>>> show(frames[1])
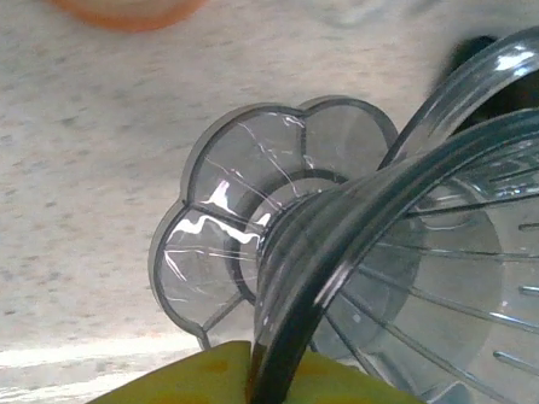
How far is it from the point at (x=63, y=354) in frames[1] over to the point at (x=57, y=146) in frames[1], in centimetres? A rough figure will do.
10 cm
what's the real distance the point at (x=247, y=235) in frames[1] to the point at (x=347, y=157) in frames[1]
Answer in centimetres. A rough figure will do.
4 cm
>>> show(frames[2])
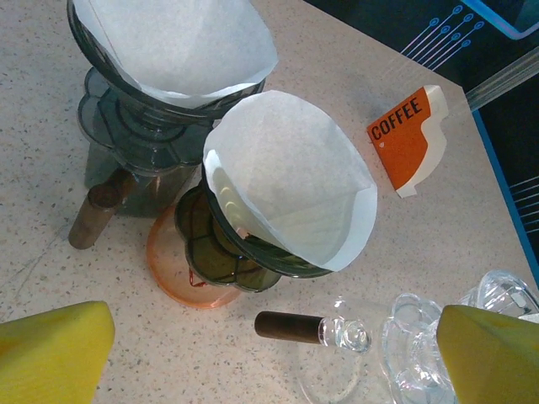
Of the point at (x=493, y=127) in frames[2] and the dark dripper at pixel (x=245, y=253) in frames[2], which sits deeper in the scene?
The point at (x=493, y=127) in frames[2]
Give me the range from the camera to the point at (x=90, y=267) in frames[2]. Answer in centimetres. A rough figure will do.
27 cm
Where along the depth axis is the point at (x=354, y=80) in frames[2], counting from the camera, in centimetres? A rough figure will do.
58 cm
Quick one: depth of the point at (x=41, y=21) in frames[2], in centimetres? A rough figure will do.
33 cm
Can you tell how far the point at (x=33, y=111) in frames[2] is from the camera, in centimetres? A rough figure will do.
29 cm
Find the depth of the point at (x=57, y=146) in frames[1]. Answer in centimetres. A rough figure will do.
22 cm
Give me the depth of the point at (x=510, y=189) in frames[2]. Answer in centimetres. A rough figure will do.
76 cm
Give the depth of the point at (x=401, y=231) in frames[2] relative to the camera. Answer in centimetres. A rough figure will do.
49 cm
